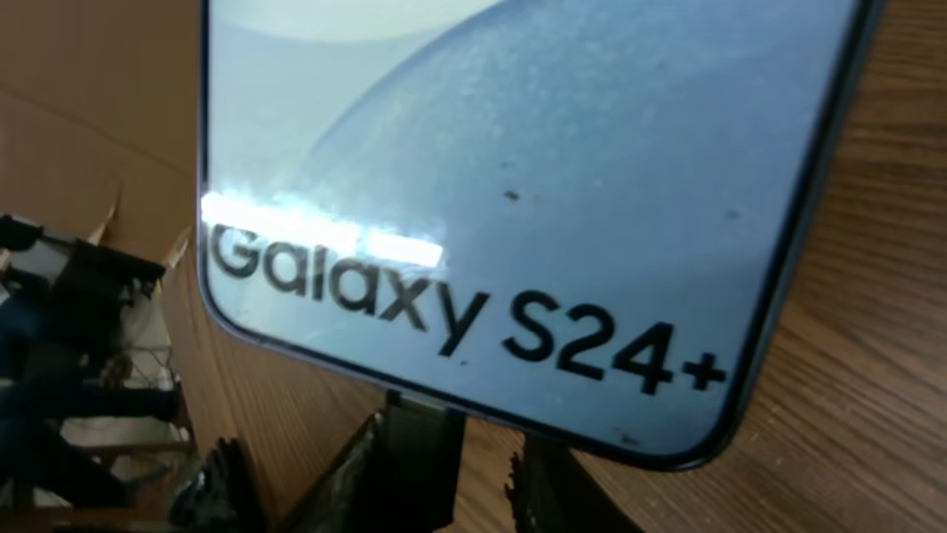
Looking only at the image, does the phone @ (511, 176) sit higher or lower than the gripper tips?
higher
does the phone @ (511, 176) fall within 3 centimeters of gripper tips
no
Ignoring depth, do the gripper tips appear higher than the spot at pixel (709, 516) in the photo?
yes
